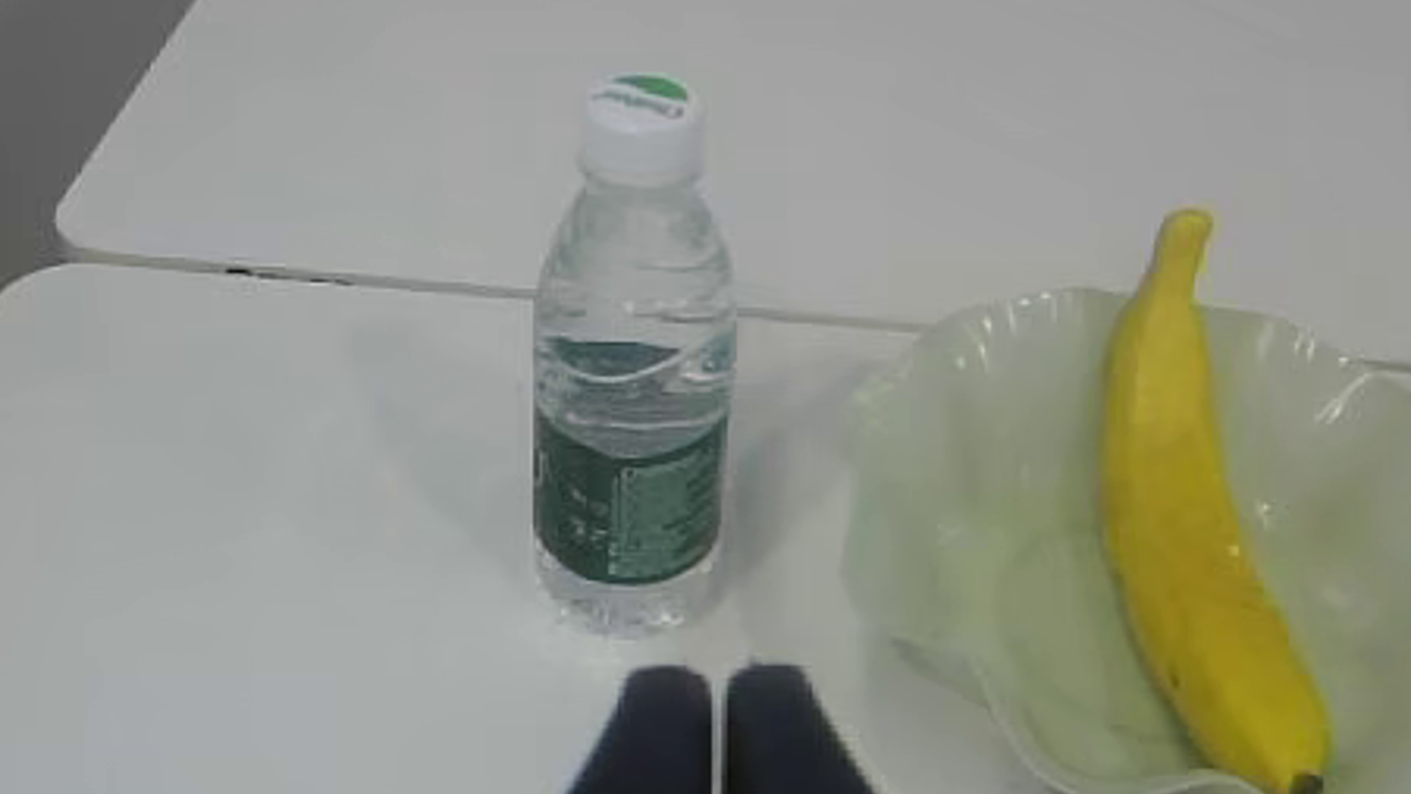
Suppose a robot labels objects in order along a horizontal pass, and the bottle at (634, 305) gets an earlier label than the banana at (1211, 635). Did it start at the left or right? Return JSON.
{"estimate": "left"}
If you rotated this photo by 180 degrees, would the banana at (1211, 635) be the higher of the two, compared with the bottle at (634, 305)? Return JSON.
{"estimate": "yes"}
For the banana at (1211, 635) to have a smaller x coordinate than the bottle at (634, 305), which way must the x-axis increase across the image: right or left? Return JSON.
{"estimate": "left"}
